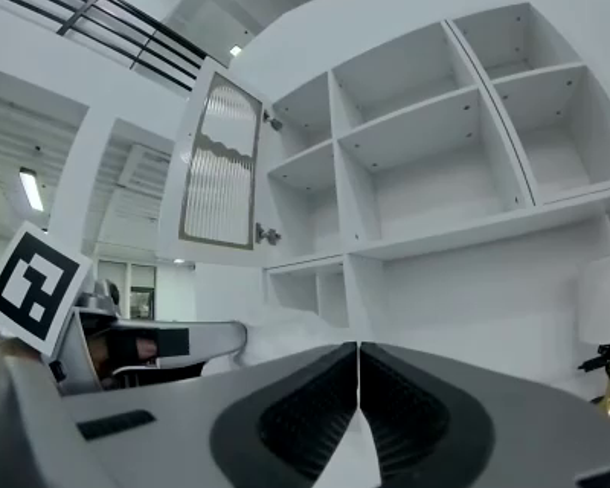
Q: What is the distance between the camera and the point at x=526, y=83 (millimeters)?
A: Maybe 307 millimeters.
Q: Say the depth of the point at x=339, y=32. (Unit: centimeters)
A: It's 110.8 centimeters away.
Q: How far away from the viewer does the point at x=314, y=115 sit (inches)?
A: Looks like 36.0 inches.
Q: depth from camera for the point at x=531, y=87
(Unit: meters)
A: Estimated at 0.313 meters.
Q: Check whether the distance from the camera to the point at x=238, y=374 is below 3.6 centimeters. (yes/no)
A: No.
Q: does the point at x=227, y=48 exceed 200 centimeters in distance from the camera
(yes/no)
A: Yes.
